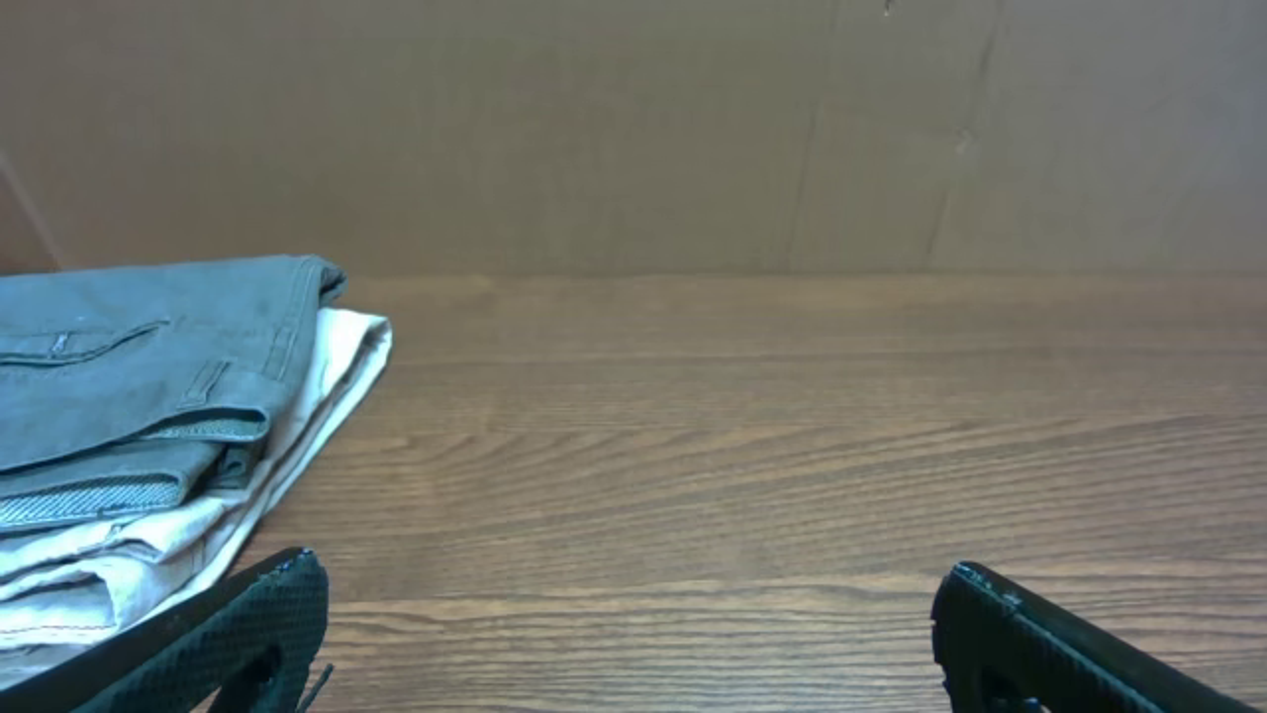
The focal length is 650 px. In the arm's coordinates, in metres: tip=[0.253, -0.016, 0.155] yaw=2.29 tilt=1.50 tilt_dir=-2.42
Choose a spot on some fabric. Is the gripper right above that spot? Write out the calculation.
Fabric: pixel (155, 355)
Going straight down, the gripper lands: below the image
Offset right in the image ≈ -0.237 m
Offset up in the image ≈ 0.209 m
Image right, in the arm's axes = (cos(yaw), sin(yaw)) = (cos(2.29), sin(2.29)) = (-0.659, 0.752)
Image up, in the arm's axes = (-sin(yaw), cos(yaw)) = (-0.752, -0.659)
Move = offset right × image right + offset up × image up = -0.237 × (-0.659, 0.752) + 0.209 × (-0.752, -0.659) = (-0.001, -0.316) m
New position = tip + move = (0.253, -0.016) + (-0.001, -0.316) = (0.252, -0.332) m
Length of the move = √((-0.001)² + (-0.316)²) = 0.316 m
Lined up (within 0.02 m)? 0.316 ≥ 0.02, so no
